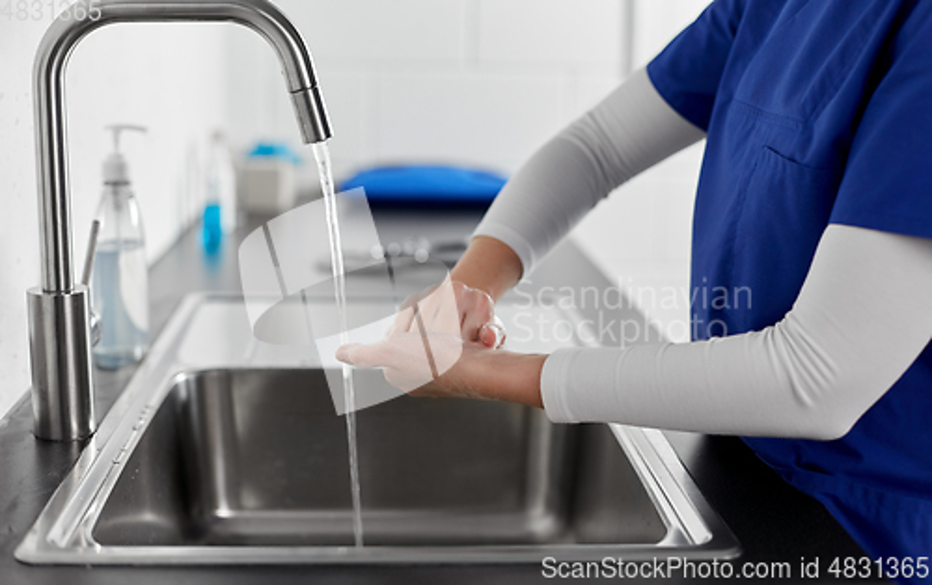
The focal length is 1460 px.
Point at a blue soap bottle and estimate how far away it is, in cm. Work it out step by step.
Position in the image: (120, 267)
Endpoints: (118, 125), (122, 366)
Size in the image = sqrt((122 - 118)**2 + (366 - 125)**2) = 241 px
True size ~ 18.7 cm
Depth = focal length * true size / size in the image = 1460 * 18.7 / 241 = 113.3 cm
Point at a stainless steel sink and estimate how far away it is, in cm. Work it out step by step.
Position in the image: (297, 476)
Endpoints: (84, 453), (705, 503)
Size in the image = sqrt((705 - 84)**2 + (503 - 453)**2) = 623 px
True size ~ 47.5 cm
Depth = focal length * true size / size in the image = 1460 * 47.5 / 623 = 111.3 cm
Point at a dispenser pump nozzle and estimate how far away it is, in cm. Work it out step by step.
Position in the image: (116, 157)
Endpoints: (112, 181), (125, 125)
Size in the image = sqrt((125 - 112)**2 + (181 - 125)**2) = 57 px
True size ~ 4.4 cm
Depth = focal length * true size / size in the image = 1460 * 4.4 / 57 = 112.7 cm
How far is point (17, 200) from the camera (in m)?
1.04
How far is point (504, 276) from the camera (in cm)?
112.3
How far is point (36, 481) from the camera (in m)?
0.92
